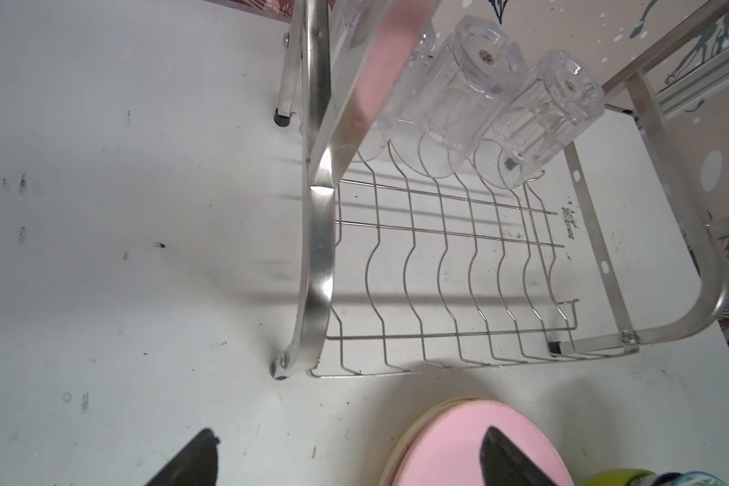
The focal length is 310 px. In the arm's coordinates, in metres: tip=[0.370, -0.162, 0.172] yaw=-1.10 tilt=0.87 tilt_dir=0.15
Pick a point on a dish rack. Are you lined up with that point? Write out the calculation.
Dish rack: pixel (447, 298)
Where the gripper would land, going straight down: (270, 410)
Offset right in the image ≈ 0.170 m
Offset up in the image ≈ 0.093 m
Image right, in the arm's axes = (cos(yaw), sin(yaw)) = (cos(-1.10), sin(-1.10)) = (0.454, -0.891)
Image up, in the arm's axes = (-sin(yaw), cos(yaw)) = (0.891, 0.454)
Move = offset right * image right + offset up * image up = 0.170 * (0.454, -0.891) + 0.093 * (0.891, 0.454) = (0.160, -0.109) m
Target = tip + move = (0.370, -0.162) + (0.160, -0.109) = (0.530, -0.271) m
Length of the move = sqrt(0.160^2 + (-0.109)^2) = 0.194 m
Lined up (within 0.02 m)? 0.194 >= 0.02, so no
